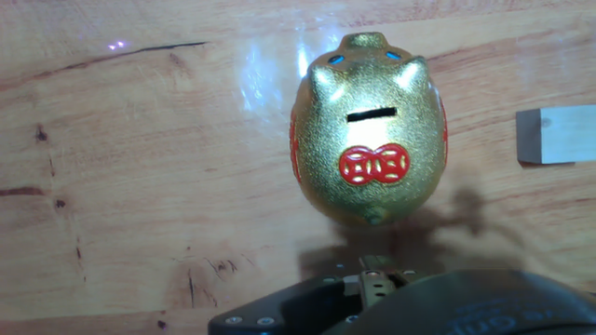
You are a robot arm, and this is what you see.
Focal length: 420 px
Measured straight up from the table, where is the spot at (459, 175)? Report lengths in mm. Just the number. 0
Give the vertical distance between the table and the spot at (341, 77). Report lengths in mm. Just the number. 110
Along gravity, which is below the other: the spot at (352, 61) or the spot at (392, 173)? spot at (352, 61)
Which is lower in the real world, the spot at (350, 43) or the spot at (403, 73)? spot at (350, 43)
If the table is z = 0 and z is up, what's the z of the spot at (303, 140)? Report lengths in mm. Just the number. 100
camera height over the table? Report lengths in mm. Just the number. 427
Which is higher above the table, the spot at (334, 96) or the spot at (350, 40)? spot at (334, 96)
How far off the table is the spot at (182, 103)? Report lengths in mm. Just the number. 0
